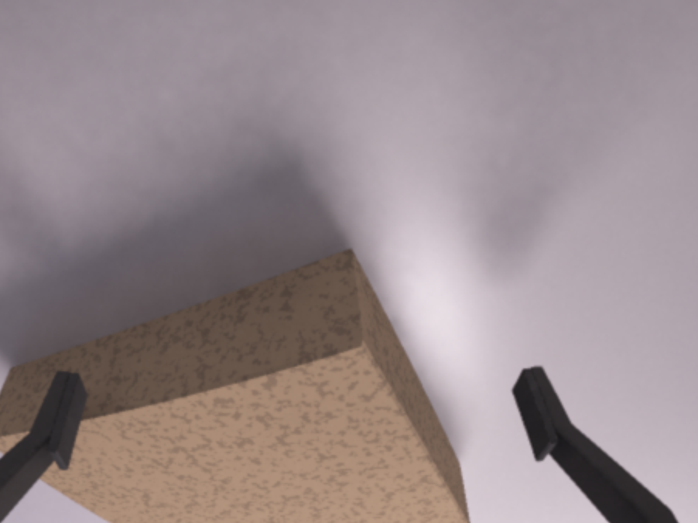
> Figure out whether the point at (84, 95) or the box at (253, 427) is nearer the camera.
Going with the point at (84, 95).
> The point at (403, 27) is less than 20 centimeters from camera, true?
yep
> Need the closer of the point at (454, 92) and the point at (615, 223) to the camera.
The point at (454, 92) is in front.
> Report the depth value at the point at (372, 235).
Approximately 12.5 centimeters.
